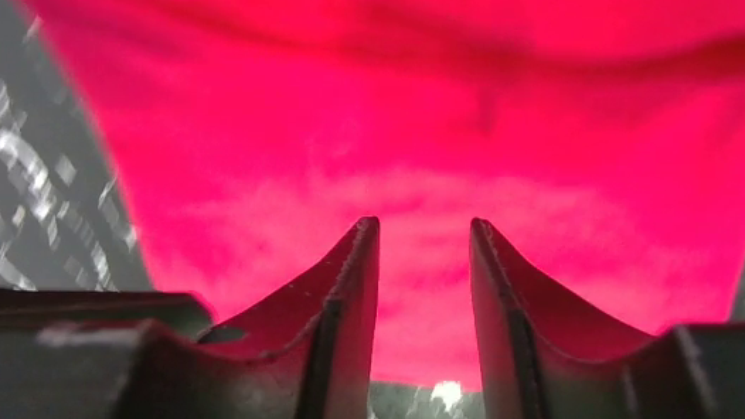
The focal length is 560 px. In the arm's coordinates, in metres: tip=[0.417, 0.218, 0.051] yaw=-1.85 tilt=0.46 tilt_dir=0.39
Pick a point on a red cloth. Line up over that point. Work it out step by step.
Red cloth: pixel (438, 70)
Spot straight below the gripper: (451, 177)
Error right in the image ≈ -0.005 m
Error up in the image ≈ 0.034 m
Image right, in the arm's axes = (cos(yaw), sin(yaw)) = (cos(-1.85), sin(-1.85)) = (-0.276, -0.961)
Image up, in the arm's axes = (-sin(yaw), cos(yaw)) = (0.961, -0.276)
Move = error right × image right + error up × image up = -0.005 × (-0.276, -0.961) + 0.034 × (0.961, -0.276) = (0.034, -0.005) m
New position = tip + move = (0.417, 0.218) + (0.034, -0.005) = (0.451, 0.213) m
Distance to move = √(0.034² + (-0.005)²) = 0.034 m
Lined up to begin with (within 0.02 m)? 0.034 ≥ 0.02, so no
